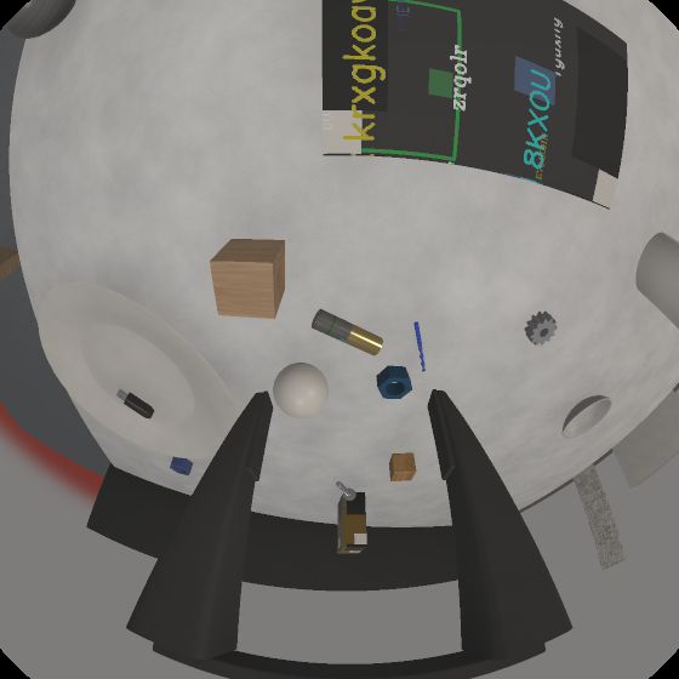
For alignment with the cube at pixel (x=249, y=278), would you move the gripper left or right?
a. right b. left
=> b
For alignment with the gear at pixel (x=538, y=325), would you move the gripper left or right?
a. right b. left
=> a
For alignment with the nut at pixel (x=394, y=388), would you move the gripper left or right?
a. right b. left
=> a
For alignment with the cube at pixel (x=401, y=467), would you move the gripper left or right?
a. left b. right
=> b
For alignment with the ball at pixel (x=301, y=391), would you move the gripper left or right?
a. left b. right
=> a
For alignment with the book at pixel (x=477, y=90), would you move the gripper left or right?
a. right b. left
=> a
